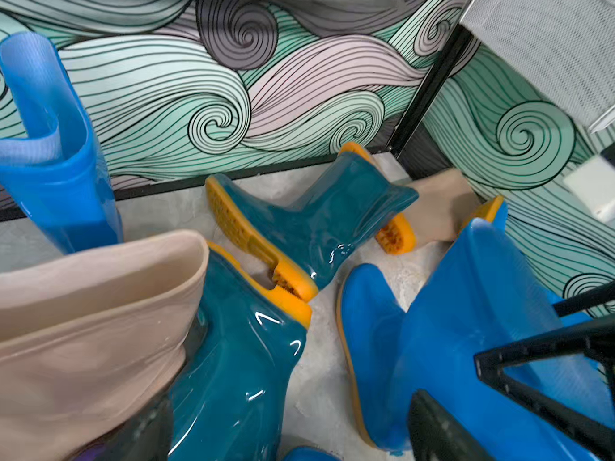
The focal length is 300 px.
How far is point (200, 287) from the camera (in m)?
0.192
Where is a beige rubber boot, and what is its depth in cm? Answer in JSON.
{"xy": [36, 353], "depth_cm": 15.0}
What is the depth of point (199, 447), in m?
0.291
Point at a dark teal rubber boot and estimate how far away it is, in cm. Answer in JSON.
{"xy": [226, 396], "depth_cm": 32.0}
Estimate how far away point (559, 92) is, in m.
0.439
